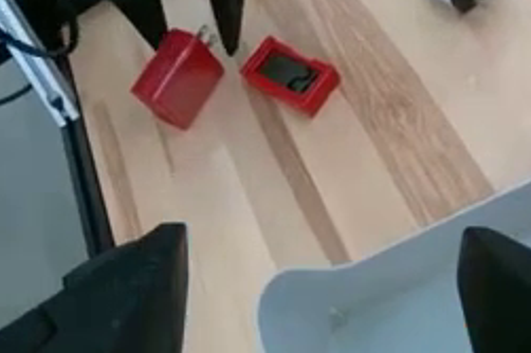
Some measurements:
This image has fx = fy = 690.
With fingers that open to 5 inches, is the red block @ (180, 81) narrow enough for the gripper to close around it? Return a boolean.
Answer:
true
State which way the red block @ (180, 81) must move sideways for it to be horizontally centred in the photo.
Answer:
right
